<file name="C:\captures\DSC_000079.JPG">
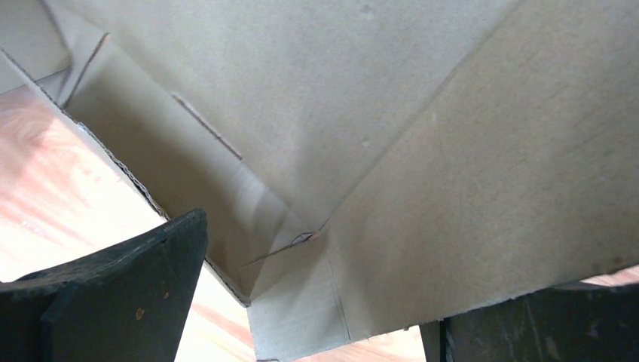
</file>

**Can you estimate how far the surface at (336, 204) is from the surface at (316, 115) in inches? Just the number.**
2

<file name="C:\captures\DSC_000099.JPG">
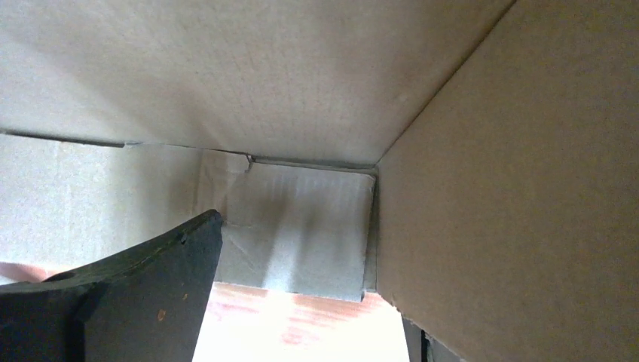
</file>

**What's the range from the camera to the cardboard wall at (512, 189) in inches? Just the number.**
2

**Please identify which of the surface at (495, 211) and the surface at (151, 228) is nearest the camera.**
surface at (495, 211)

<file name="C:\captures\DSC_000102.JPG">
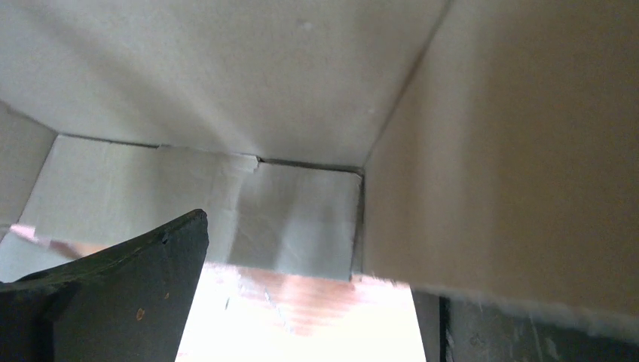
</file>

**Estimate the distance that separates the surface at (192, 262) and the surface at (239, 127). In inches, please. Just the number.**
3

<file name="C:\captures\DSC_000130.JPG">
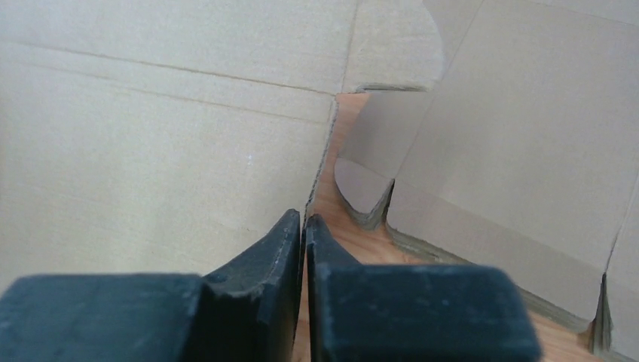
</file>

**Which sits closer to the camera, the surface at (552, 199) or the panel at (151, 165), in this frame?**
panel at (151, 165)

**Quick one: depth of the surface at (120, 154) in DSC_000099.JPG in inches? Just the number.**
6

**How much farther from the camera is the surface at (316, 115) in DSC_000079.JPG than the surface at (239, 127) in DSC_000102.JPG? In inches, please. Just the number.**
1

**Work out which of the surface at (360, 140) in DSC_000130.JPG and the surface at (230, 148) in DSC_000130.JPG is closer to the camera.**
surface at (230, 148) in DSC_000130.JPG

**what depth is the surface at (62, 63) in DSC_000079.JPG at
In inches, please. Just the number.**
8

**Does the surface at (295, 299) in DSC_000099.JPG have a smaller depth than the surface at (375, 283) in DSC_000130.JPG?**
No

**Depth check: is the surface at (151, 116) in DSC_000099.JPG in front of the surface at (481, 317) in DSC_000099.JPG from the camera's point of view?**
No

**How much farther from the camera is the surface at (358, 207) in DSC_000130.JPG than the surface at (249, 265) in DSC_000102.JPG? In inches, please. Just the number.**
4

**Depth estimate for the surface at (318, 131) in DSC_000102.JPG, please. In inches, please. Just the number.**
6

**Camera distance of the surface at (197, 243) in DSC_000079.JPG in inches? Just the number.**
5

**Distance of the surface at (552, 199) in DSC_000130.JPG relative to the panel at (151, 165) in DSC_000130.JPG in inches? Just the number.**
13

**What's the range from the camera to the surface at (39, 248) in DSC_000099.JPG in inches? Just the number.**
6

